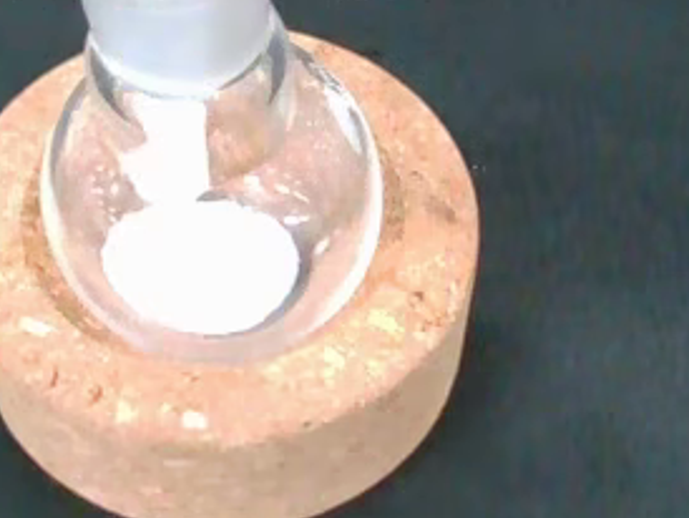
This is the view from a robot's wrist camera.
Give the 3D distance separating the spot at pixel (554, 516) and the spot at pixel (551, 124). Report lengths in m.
0.080 meters
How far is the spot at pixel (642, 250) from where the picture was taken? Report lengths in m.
0.268 meters
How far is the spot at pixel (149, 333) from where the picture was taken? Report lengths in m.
0.218 meters
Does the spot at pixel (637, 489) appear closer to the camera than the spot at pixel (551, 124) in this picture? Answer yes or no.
Yes
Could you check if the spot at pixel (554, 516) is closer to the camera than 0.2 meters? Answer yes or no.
No
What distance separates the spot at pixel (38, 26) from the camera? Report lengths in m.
0.294 meters
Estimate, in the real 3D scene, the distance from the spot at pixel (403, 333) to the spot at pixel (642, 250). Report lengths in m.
0.065 meters
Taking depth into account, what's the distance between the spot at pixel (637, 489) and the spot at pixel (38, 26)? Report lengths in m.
0.142 meters
